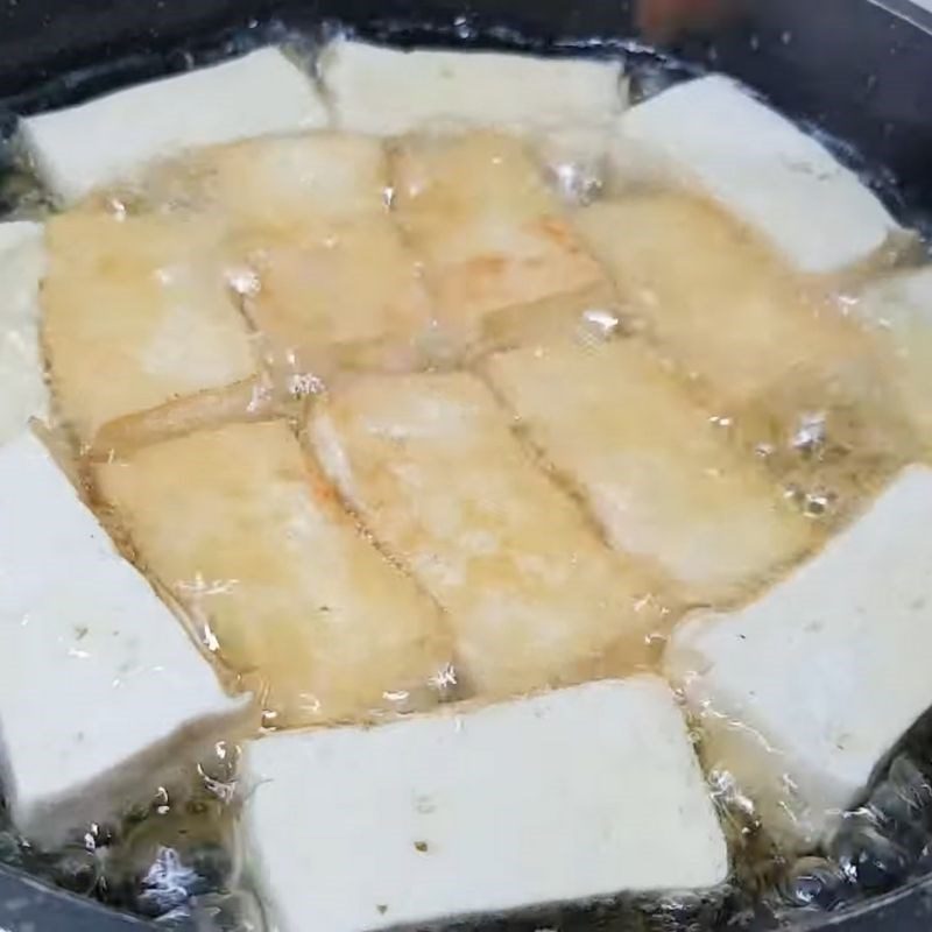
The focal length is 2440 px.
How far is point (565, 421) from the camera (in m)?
0.453
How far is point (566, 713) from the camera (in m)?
0.402
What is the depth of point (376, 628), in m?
0.418
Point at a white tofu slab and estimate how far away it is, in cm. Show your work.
Pixel: (170, 120)
Edges: (33, 157), (310, 83)
Size in pixels = sqrt((310 - 33)**2 + (157 - 83)**2) = 287 px
Real size ~ 5.9 cm
Distance = focal length * real size / size in pixels = 2440 * 5.9 / 287 = 50.2 cm
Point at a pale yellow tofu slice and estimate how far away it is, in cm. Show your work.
Pixel: (484, 530)
Edges: (347, 383), (623, 666)
Size in pixels = sqrt((623 - 347)**2 + (666 - 383)**2) = 395 px
Real size ~ 7.0 cm
Distance = focal length * real size / size in pixels = 2440 * 7.0 / 395 = 43.2 cm
